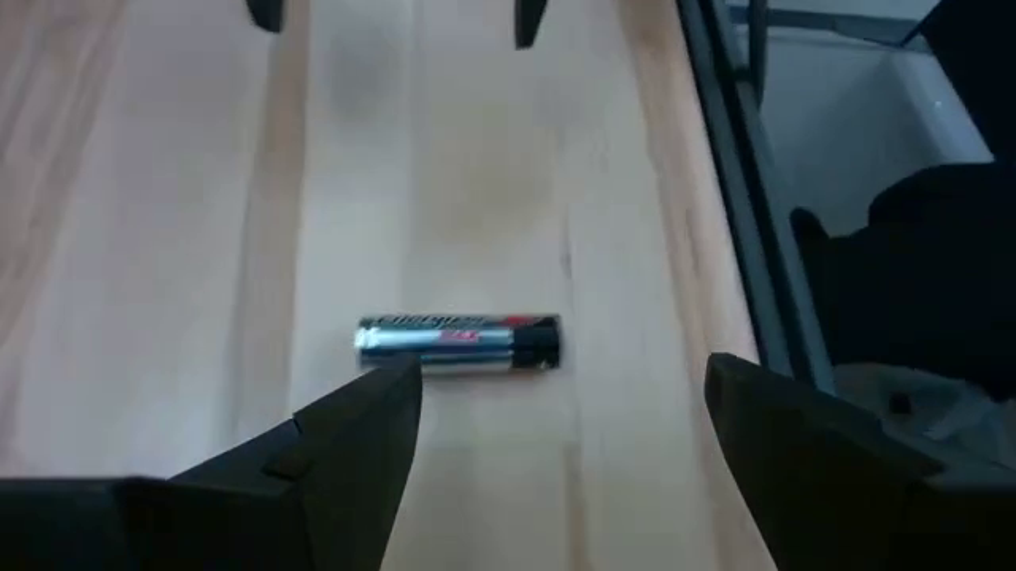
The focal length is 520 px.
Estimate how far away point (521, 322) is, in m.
0.128
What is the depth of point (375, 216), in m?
0.146
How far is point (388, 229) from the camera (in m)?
0.145
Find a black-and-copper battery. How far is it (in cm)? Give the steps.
Location: (461, 343)
Edges: (354, 343), (559, 343)
Span in the image = 559 - 354 = 205 px
True span ~ 4.9 cm
Depth = focal length * true span / span in the image = 520 * 4.9 / 205 = 12.4 cm
